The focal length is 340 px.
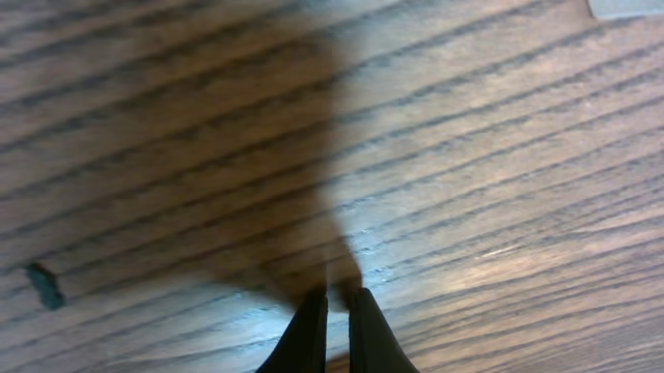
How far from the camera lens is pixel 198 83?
2.71 inches

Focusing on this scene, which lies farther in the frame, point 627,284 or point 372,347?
point 627,284

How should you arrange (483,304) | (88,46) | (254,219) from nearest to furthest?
1. (88,46)
2. (254,219)
3. (483,304)

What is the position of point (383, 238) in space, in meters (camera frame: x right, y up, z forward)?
(0.014, -0.014, 0.092)

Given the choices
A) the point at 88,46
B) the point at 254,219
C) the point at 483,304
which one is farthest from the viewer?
the point at 483,304

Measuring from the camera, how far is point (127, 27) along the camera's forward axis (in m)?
0.06

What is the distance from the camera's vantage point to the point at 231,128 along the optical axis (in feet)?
0.24

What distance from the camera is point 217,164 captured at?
0.08 m

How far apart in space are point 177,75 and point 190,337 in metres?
0.07

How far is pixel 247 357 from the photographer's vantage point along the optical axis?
0.325 feet

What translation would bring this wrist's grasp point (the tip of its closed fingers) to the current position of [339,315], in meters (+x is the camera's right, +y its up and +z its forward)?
(0.003, -0.004, 0.005)

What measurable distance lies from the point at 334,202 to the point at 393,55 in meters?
0.04

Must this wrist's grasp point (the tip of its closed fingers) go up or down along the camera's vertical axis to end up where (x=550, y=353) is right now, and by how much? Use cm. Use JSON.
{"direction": "down", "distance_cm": 3.1}

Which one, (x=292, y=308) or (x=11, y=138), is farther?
(x=292, y=308)

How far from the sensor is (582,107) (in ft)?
0.29

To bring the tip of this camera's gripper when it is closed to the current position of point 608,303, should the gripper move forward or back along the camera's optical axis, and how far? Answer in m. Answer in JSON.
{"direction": "forward", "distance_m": 0.028}

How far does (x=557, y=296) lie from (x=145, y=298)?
0.13 metres

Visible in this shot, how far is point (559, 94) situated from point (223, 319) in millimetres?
107

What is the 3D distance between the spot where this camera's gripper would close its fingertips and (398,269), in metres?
0.02

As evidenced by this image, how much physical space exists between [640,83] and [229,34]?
10.6cm

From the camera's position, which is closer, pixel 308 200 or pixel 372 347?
pixel 372 347

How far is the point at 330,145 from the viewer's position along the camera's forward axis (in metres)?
0.08

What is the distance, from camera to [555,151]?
9.3 cm

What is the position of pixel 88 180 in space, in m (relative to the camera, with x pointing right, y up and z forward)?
(-0.053, 0.001, 0.072)

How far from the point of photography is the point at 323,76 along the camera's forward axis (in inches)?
2.88

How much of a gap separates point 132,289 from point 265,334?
1.47 inches

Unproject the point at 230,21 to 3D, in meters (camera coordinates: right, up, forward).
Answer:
(-0.020, 0.033, 0.066)
